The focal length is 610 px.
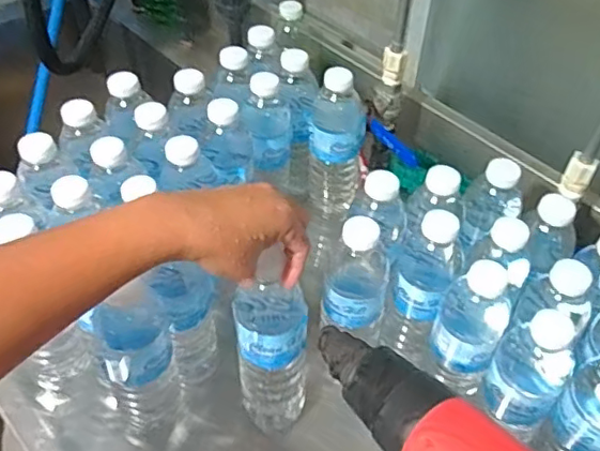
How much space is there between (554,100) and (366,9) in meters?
0.331

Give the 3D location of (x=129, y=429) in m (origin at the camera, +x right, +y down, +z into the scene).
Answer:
(-0.168, 0.202, 0.616)

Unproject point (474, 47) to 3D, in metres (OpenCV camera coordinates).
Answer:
(0.257, -0.261, 0.884)

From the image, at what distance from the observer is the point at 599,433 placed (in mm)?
477

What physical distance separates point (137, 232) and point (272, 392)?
257 millimetres

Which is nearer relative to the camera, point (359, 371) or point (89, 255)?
point (89, 255)

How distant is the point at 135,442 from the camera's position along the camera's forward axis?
59.6cm

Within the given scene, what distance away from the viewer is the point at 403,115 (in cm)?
83.6

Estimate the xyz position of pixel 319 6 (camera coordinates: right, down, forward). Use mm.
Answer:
(36, -395, 1100)

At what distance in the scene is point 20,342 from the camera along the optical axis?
0.344 metres

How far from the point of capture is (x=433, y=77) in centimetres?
90.9

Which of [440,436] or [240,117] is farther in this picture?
[240,117]

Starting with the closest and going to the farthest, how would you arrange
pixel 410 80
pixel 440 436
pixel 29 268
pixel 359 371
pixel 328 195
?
1. pixel 29 268
2. pixel 440 436
3. pixel 359 371
4. pixel 328 195
5. pixel 410 80

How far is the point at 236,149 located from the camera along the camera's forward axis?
2.190 feet

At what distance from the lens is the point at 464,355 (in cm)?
52.9

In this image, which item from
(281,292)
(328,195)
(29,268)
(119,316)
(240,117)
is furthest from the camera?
(328,195)

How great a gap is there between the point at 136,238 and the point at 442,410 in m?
0.220

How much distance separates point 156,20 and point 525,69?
2.209 feet

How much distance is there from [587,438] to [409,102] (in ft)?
1.611

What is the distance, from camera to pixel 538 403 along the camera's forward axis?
19.42 inches

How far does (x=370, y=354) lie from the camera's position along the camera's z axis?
1.484 ft

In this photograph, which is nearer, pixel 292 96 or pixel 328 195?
pixel 292 96

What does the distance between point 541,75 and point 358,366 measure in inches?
24.09
